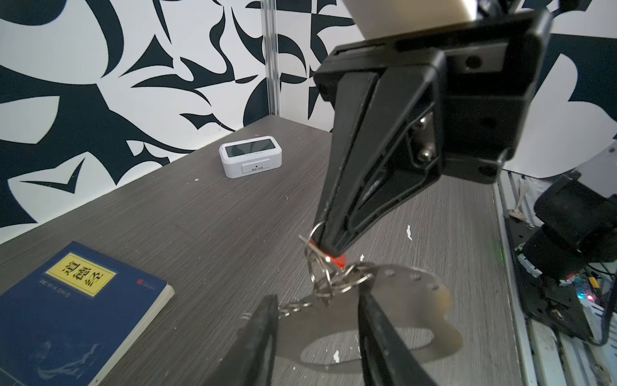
For a time-of-flight sensor at the lens, would the blue book at pixel (x=82, y=307) or the white digital clock at pixel (x=251, y=156) return its echo earlier? Pick the blue book at pixel (x=82, y=307) or the white digital clock at pixel (x=251, y=156).
(A) the blue book
(B) the white digital clock
A
Would shifting the blue book at pixel (x=82, y=307) a little to the right in the picture bring it closer to the white digital clock at pixel (x=251, y=156) there?
(A) no
(B) yes
B
A rope from the camera is just long enough to reach the white digital clock at pixel (x=251, y=156). Would it reach the blue book at pixel (x=82, y=307) too?
(A) yes
(B) no
A
Which side of the image, right or left, is nearer to the blue book at pixel (x=82, y=307)?
(A) right
(B) left
B
Which has less clearance from the photo's bottom edge, the white digital clock at pixel (x=251, y=156) or the blue book at pixel (x=82, y=307)?
(A) the white digital clock
(B) the blue book
B
